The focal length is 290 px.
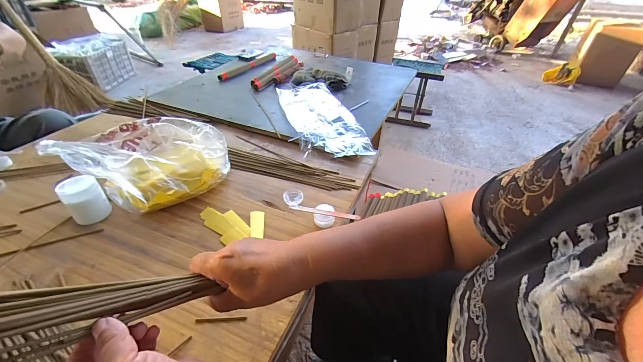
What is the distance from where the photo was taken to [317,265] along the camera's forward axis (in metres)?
0.277

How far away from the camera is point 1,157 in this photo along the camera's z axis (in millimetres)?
601

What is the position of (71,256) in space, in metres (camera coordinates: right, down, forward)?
(-0.380, 0.115, 0.433)

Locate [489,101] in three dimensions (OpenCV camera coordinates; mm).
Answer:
(1118, -528, 1901)

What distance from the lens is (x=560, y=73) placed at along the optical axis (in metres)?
2.098

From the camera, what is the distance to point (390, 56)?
2.147 meters

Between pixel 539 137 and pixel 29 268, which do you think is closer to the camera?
pixel 29 268

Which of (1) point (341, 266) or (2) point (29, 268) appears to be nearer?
(1) point (341, 266)

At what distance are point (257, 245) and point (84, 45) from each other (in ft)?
8.031

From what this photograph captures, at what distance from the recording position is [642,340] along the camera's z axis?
13.4 cm

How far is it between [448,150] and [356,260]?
133.4 cm

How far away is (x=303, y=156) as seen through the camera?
25.32 inches

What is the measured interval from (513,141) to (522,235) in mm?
1588

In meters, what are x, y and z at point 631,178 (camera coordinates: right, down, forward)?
(0.174, -0.001, 0.161)

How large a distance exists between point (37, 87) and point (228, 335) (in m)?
2.086

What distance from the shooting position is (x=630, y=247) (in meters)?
0.144

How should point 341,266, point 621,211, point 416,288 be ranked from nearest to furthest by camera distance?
point 621,211 < point 341,266 < point 416,288

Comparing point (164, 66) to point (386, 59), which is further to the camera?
point (164, 66)

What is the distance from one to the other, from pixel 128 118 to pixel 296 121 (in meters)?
0.477

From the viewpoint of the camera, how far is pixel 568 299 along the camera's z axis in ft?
0.491

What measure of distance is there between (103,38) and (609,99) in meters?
3.498

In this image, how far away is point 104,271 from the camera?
41.2 centimetres

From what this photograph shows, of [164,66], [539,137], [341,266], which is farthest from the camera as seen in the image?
[164,66]
